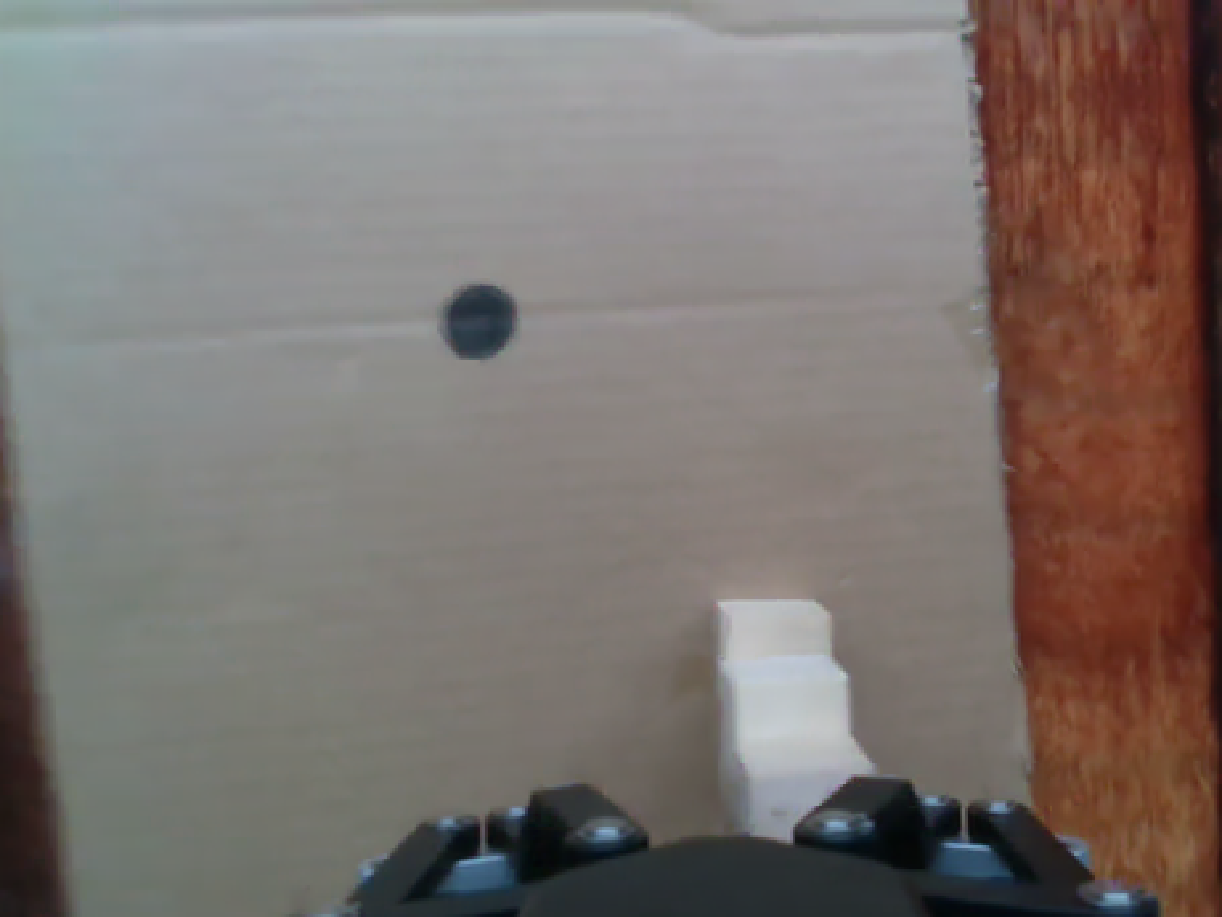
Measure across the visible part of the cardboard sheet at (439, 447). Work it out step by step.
Real size ≈ 28.6 cm
Endpoints: (19, 484), (993, 400)
Apparent size = √((993 - 19)² + (484 - 400)²) = 978 px
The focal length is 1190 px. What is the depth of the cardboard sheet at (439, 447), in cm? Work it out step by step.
Distance = focal length × real size / apparent size = 1190 × 28.6 / 978 = 34.8 cm
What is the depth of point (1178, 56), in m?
0.383
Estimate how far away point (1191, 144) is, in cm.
38.4
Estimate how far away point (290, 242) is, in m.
0.344
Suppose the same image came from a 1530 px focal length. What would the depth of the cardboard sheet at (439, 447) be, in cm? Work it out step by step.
Distance = focal length × real size / apparent size = 1530 × 28.6 / 978 = 44.7 cm
